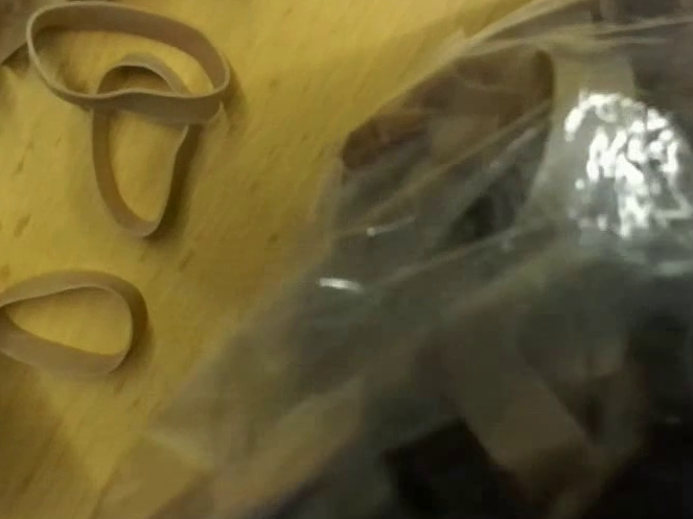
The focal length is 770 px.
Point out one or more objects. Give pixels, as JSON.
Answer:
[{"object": "plastic bag", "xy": [611, 275]}]

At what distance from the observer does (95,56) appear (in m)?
0.226

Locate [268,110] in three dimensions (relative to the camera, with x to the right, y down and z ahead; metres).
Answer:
(-0.023, -0.044, 0.229)

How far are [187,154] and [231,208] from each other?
0.021 m

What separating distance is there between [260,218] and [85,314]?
70 mm

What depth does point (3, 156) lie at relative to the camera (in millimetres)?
240

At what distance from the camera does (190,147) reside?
0.235m

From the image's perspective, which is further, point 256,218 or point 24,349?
point 24,349

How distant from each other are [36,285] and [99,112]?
62 mm

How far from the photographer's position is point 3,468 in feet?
0.933

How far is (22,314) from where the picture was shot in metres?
0.259

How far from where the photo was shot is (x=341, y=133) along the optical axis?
0.230m

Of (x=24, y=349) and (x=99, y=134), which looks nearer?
(x=99, y=134)

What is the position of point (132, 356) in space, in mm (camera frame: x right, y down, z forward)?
(-73, 33, 263)

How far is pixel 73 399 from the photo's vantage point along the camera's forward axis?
271mm

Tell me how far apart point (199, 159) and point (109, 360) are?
0.079 metres

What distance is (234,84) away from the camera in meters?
0.227
